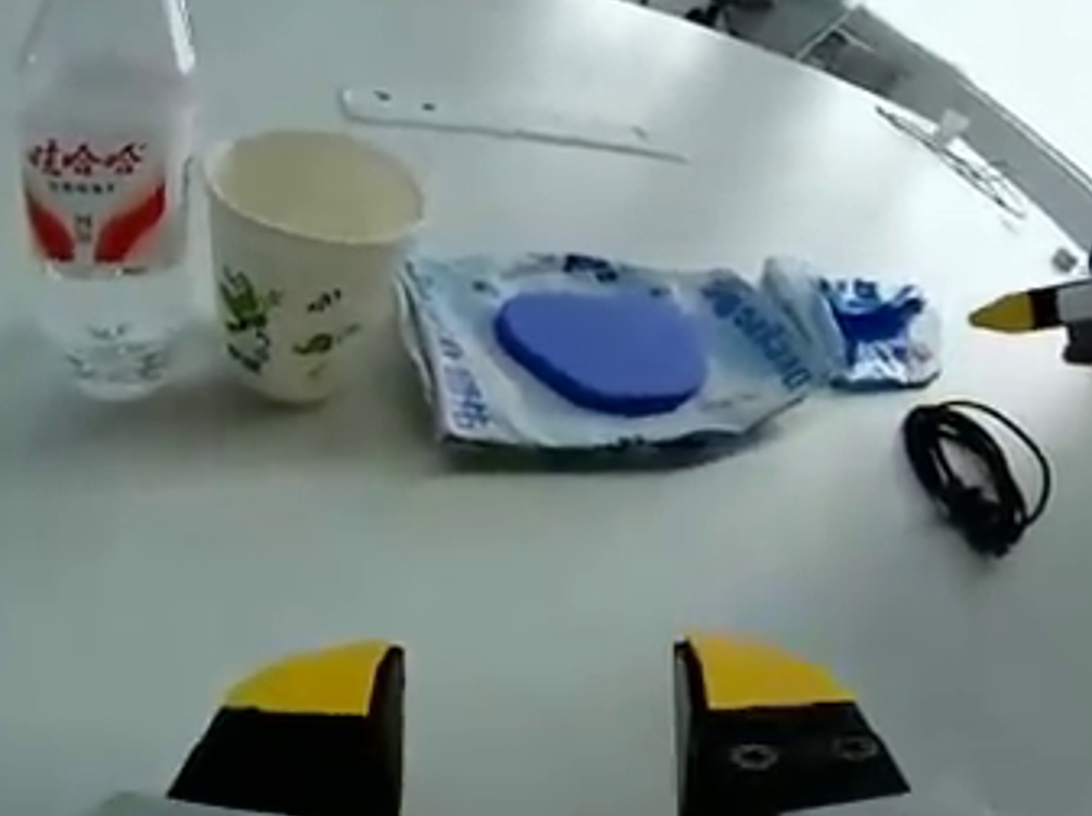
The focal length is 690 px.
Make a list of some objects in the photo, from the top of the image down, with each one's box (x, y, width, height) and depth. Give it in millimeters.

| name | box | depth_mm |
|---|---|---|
| white plastic strip | [340, 87, 347, 75] | 428 |
| white paper cup | [207, 130, 217, 275] | 238 |
| blue wet wipes pack | [402, 253, 418, 207] | 341 |
| coiled black cable | [901, 398, 152, 159] | 365 |

